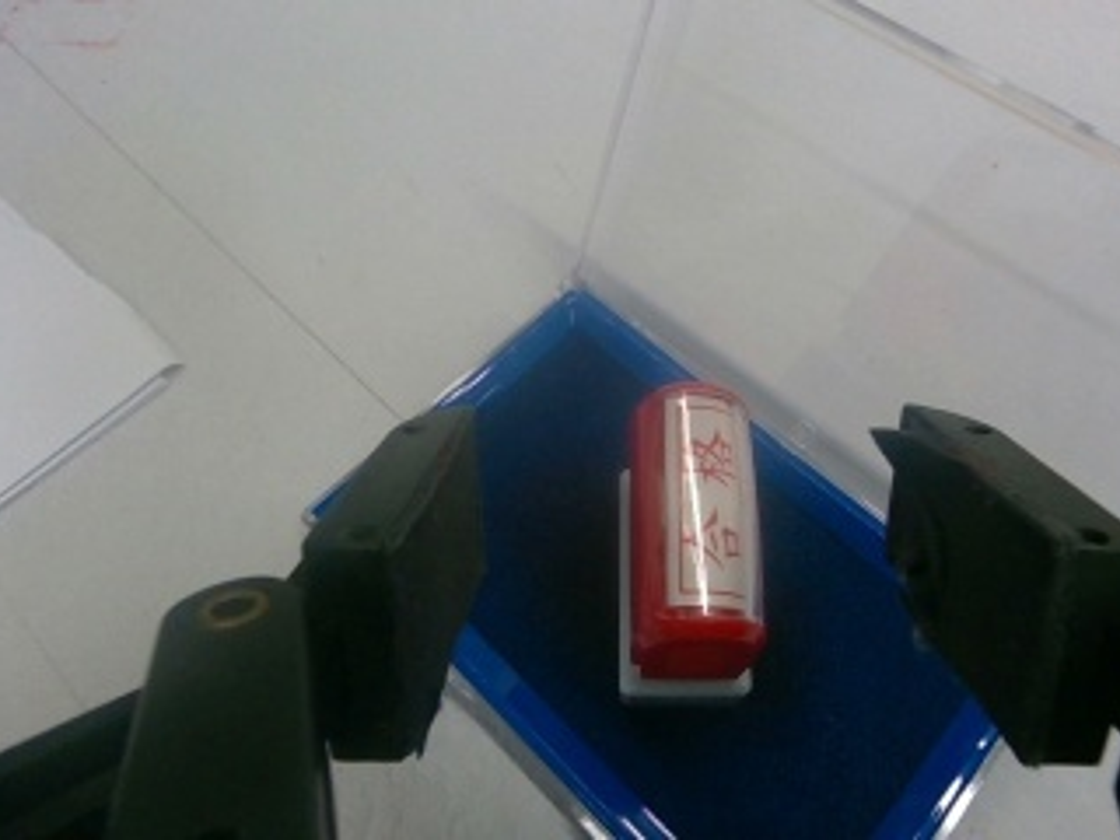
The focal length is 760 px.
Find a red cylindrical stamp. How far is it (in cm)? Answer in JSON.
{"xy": [708, 624], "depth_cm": 11.2}
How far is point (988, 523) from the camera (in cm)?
8.0
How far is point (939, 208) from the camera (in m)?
0.223
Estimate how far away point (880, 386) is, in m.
0.196
